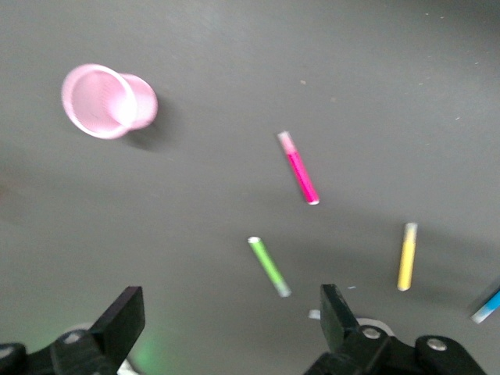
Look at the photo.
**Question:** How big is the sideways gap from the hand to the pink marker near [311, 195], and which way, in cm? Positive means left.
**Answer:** -10.8

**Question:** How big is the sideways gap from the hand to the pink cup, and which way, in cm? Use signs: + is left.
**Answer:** 21.9

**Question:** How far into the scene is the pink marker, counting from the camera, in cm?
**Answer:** 50.8

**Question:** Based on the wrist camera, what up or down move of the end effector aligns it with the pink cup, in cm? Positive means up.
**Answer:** 17.3

